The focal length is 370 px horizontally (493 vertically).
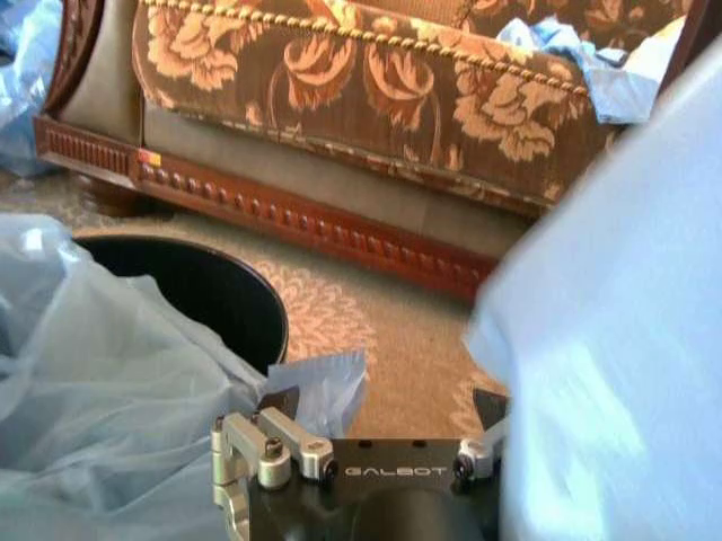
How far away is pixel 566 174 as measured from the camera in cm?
66.8

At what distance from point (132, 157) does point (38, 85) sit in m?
0.313

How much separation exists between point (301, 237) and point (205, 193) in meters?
0.238

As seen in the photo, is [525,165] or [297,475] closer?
[297,475]

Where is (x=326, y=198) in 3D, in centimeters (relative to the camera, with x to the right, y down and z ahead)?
(-8.7, -13.4, 83.8)

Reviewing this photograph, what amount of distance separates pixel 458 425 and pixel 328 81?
0.531 meters

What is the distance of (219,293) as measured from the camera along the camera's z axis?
0.349 m

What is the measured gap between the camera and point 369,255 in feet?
2.765

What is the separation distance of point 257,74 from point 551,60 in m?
0.556

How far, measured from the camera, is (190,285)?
34.6 cm

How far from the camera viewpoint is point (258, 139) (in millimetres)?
811

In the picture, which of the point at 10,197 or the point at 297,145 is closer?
the point at 297,145

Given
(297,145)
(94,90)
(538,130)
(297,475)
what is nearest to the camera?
(297,475)

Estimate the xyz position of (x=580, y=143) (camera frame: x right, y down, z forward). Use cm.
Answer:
(39.0, -18.1, 65.9)

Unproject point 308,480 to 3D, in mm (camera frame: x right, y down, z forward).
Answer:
(-18, 50, 120)

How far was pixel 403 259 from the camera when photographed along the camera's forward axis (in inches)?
32.97

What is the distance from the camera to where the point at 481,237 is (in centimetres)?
81.3

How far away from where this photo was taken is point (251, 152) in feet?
2.716

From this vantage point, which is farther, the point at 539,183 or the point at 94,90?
the point at 94,90

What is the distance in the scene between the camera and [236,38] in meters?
0.698

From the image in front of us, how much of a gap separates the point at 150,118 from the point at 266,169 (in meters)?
0.283

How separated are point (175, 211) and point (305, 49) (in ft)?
1.921

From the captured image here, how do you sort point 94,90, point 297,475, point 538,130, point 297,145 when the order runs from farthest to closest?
point 94,90 > point 297,145 > point 538,130 > point 297,475
